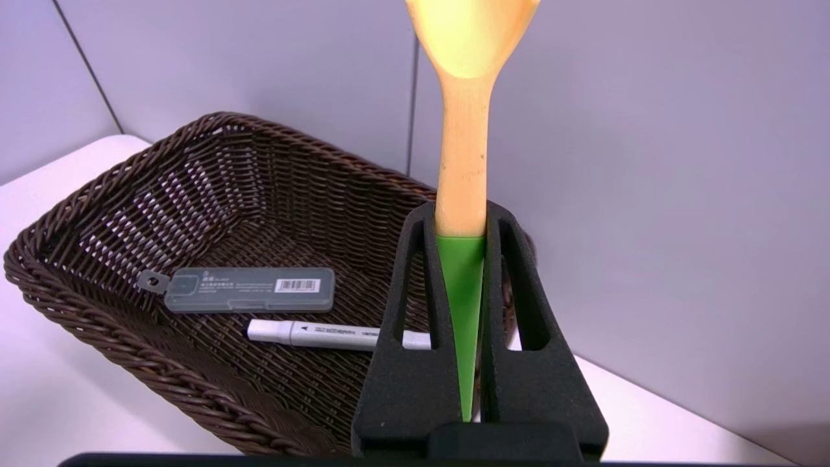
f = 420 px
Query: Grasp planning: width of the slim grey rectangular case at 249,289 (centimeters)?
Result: 3.6 cm
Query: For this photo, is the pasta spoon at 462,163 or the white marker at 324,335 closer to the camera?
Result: the pasta spoon
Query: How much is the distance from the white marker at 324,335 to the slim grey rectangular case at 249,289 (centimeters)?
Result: 7.0 cm
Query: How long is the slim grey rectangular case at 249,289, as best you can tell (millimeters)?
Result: 143 mm
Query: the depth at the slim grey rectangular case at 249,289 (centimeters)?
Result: 32.5 cm
